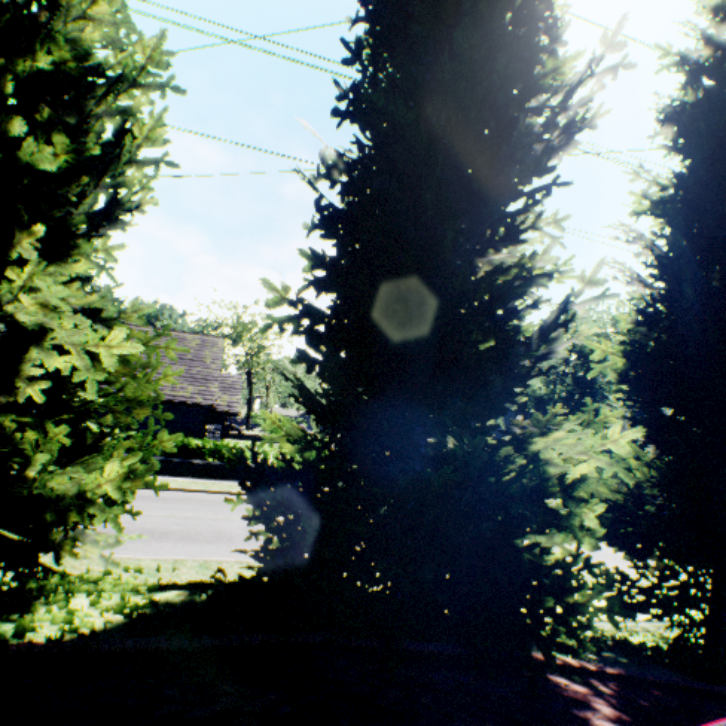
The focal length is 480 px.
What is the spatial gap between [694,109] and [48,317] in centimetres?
980

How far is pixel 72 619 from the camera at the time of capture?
12.5 feet

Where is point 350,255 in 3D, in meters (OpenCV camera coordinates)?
(-0.15, -1.25, 5.79)

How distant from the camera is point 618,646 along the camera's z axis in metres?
7.22

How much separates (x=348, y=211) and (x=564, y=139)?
2.96 meters

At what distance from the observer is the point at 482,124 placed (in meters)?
5.57

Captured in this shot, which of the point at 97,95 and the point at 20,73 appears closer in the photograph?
the point at 20,73

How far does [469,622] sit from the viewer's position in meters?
4.89

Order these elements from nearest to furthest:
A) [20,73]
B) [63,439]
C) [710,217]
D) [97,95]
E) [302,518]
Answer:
[63,439]
[302,518]
[20,73]
[97,95]
[710,217]

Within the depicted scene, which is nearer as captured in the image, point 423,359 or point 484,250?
point 423,359

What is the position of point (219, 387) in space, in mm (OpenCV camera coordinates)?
(-8046, 1482, 26411)

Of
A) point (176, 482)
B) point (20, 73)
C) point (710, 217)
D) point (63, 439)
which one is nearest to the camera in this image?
point (63, 439)

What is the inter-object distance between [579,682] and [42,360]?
6675mm

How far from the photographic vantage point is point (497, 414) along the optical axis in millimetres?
5686

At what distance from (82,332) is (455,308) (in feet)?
12.2

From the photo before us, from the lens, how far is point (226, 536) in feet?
39.9

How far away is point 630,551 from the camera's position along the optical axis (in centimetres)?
804

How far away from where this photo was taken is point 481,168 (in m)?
5.88

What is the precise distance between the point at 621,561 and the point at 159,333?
15005 millimetres

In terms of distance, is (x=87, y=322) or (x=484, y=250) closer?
(x=87, y=322)

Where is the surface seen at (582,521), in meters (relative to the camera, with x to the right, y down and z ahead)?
(2.78, 2.03, 5.96)

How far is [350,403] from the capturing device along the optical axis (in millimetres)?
5553

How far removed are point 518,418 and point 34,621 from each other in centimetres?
554
